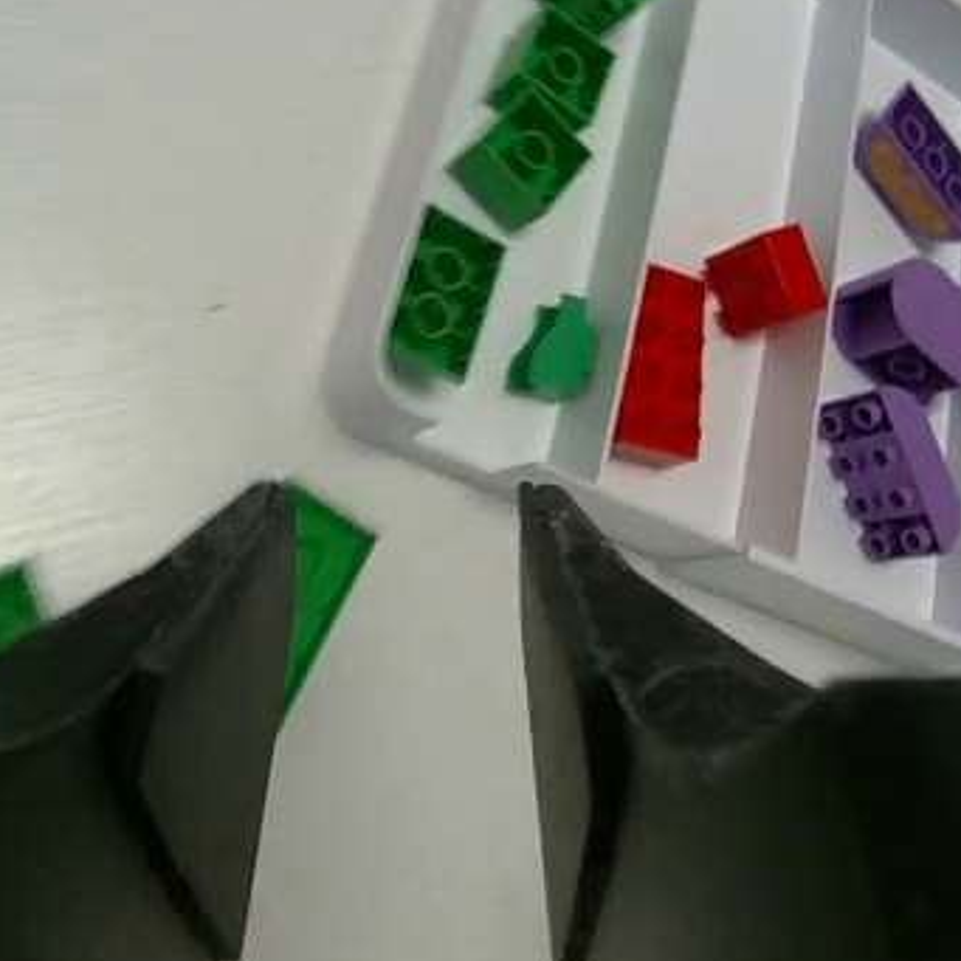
If someone looked at this image through the back of the sheet, on which side of the red lego at pixel (x=762, y=280) would they see the small green lego at pixel (x=443, y=302), right or left? Format: JSON

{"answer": "right"}

Sweeping right in the camera image, does the gripper travel toward or away from the red lego at pixel (x=762, y=280)? Format: JSON

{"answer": "toward"}

In a per-half count of items, which half's total, left or right, does the white tray at pixel (x=787, y=26) add to? Format: JSON

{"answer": "right"}

